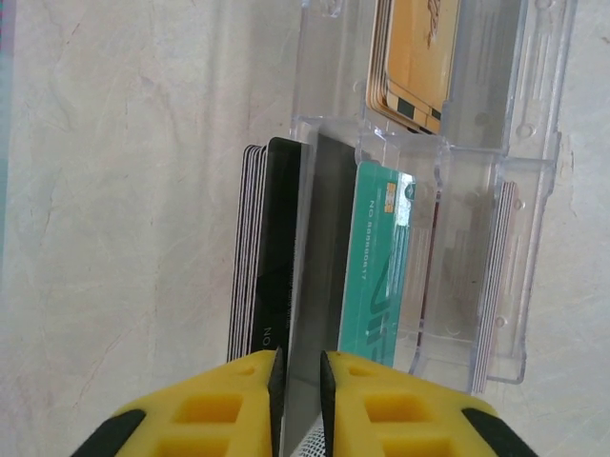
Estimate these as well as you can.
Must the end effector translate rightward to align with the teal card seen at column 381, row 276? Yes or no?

Yes.

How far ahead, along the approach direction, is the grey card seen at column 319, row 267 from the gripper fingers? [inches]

1.1 inches.

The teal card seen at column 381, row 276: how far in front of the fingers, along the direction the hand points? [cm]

5.0 centimeters.

